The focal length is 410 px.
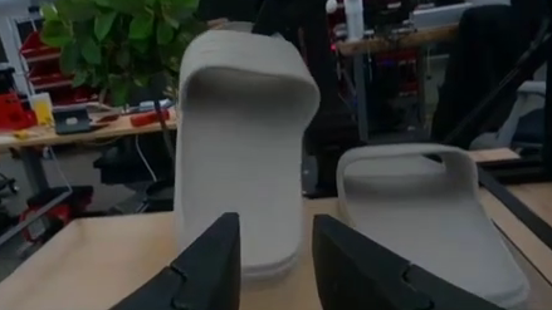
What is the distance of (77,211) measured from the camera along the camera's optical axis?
2728mm

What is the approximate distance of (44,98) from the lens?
2.643 meters

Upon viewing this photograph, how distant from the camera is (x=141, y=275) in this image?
0.998 ft

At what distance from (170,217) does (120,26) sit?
24.7 centimetres

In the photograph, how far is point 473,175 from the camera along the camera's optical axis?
298mm

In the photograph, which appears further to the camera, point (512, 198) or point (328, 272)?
point (512, 198)

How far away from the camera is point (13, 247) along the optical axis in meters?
2.835

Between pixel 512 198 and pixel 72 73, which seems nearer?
pixel 512 198

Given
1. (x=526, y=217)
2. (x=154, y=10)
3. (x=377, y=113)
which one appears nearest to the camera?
(x=526, y=217)

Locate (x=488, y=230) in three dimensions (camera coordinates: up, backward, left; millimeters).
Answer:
(-46, -257, -128)

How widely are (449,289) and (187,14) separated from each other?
1.665 ft

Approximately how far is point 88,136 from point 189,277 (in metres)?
2.372

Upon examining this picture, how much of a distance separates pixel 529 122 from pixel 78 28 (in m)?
2.128

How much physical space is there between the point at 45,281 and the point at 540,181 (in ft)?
2.472

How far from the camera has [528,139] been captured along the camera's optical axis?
78.69 inches

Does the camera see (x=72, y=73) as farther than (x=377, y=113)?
No

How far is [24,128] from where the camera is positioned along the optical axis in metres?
2.698

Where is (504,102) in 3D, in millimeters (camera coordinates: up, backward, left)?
(86, -696, -370)

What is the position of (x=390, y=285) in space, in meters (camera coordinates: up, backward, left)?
(-0.021, -0.067, -0.018)

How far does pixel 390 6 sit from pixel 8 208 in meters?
3.286

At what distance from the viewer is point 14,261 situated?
8.590 ft

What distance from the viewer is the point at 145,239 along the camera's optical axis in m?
0.365

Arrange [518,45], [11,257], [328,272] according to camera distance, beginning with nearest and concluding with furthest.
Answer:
[328,272]
[518,45]
[11,257]
